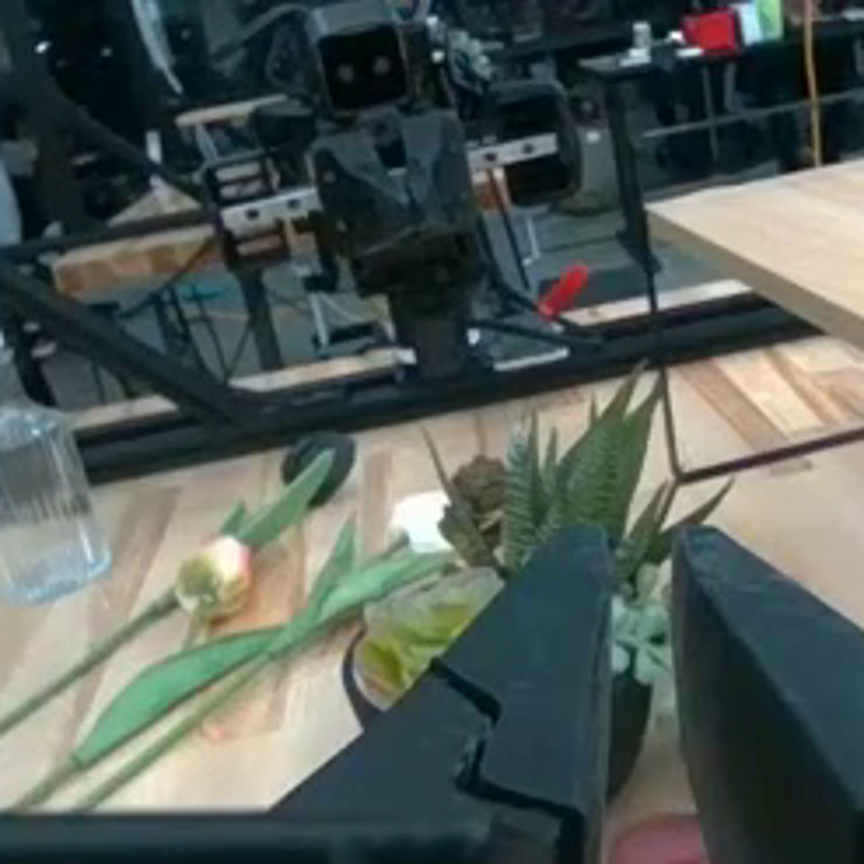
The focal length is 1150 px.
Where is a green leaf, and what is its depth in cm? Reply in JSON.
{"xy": [204, 662], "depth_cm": 49.1}
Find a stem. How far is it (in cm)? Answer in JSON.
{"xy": [159, 610], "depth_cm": 55.1}
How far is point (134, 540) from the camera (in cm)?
63.9
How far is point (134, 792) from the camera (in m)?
0.420
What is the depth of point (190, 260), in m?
1.667
